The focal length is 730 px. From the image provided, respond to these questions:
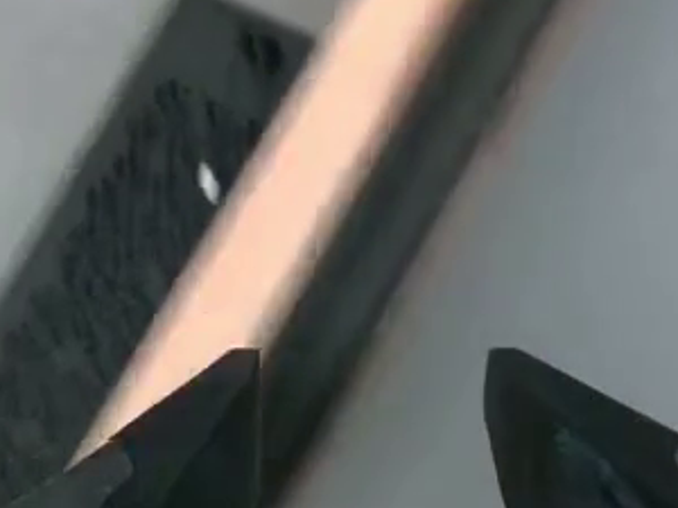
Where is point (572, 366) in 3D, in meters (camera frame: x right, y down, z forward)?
(0.051, 0.025, 0.162)

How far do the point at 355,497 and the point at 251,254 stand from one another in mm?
60

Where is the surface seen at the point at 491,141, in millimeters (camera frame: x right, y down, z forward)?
(36, -27, 175)

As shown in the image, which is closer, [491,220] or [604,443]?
[604,443]

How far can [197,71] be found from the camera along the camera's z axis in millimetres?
496

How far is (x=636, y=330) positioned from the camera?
0.163 metres

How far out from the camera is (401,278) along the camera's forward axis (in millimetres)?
171

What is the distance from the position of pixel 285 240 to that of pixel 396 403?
0.146ft

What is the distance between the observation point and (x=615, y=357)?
0.162 meters

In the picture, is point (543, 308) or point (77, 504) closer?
point (77, 504)

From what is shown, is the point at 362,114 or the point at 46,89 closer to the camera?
the point at 362,114

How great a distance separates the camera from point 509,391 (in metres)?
0.095

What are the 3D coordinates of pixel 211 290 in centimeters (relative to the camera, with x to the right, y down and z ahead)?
(-3.0, 0.9, 17.2)

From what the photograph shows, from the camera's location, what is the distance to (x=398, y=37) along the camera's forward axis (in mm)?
173

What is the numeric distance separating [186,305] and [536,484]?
107mm

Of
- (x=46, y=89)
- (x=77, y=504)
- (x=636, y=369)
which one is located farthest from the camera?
(x=46, y=89)

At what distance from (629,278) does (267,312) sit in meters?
0.081

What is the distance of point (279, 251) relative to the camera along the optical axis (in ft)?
0.548

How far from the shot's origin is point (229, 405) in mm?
84

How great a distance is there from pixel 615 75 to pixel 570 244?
42mm

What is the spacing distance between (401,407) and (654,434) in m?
0.091

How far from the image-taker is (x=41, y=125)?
1.120 meters

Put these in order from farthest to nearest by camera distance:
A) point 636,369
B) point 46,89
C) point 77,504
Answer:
point 46,89
point 636,369
point 77,504
